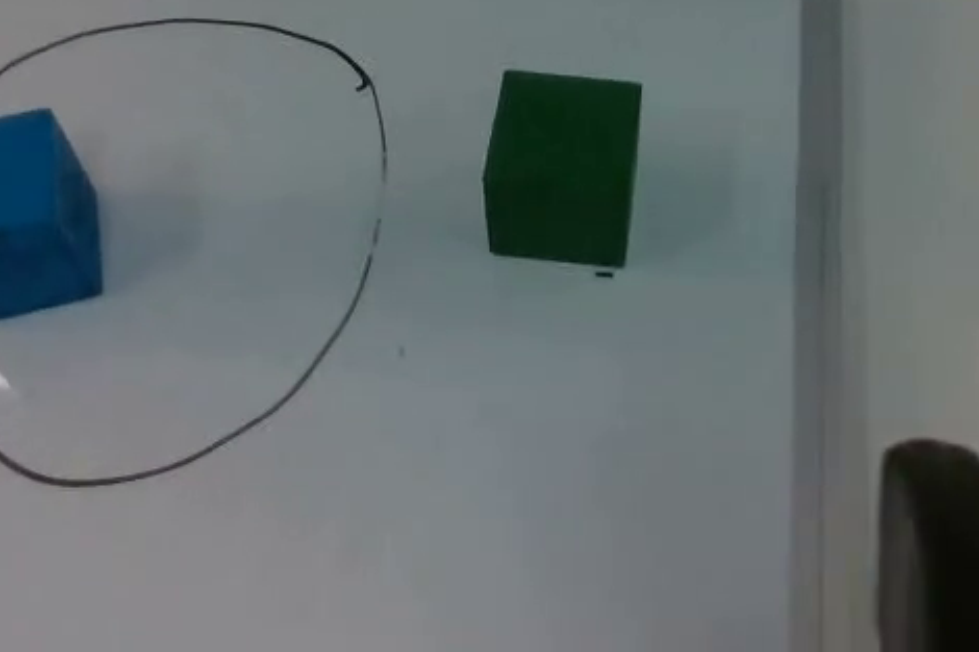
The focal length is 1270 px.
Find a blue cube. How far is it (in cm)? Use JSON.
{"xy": [1, 215], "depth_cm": 40.9}
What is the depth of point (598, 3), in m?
0.533
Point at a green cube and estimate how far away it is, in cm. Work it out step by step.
Pixel: (563, 169)
Opposite edges: (551, 258), (569, 76)
Span in pixels = sqrt((569 - 551)^2 + (258 - 76)^2) = 183 px
True span: about 6.5 cm
Depth = focal length * true span / span in pixels = 1270 * 6.5 / 183 = 45.1 cm
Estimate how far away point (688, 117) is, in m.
0.494
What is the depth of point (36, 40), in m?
0.527
